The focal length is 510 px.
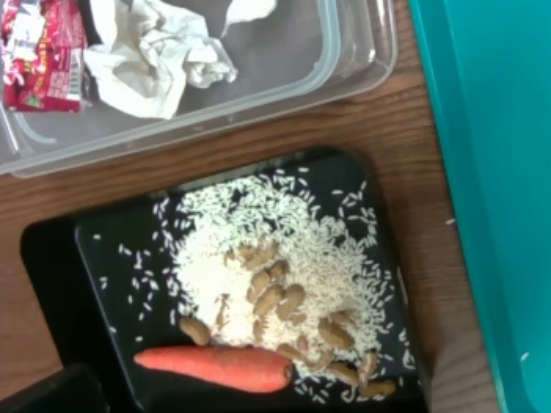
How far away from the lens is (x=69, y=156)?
403mm

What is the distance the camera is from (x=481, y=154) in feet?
0.884

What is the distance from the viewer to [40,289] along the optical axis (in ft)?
1.303

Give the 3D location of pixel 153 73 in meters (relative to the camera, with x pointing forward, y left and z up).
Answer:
(0.300, 0.068, 0.075)

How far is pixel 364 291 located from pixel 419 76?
135 mm

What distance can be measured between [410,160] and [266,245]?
0.359 ft

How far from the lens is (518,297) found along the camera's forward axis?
277mm

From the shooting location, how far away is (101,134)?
1.261 feet

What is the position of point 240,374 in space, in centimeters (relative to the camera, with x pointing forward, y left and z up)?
(35.2, 2.2, -11.4)

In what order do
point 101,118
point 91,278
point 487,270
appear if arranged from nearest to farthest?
point 487,270
point 101,118
point 91,278

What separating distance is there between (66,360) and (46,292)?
0.174 ft

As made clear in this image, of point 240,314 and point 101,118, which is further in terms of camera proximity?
point 101,118

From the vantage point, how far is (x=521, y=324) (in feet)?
0.917

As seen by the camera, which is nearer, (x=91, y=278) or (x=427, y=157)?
(x=427, y=157)

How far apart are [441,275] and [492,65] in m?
0.124

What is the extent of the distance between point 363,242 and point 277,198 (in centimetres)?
6.3

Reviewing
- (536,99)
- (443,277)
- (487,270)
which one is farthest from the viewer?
(443,277)

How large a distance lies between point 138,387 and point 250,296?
0.506ft

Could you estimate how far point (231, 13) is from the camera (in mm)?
266

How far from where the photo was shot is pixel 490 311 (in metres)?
0.276

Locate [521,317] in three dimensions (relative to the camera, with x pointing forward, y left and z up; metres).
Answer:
(0.279, -0.143, -0.065)

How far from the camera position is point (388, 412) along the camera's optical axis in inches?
12.87

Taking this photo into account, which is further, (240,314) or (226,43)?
(240,314)
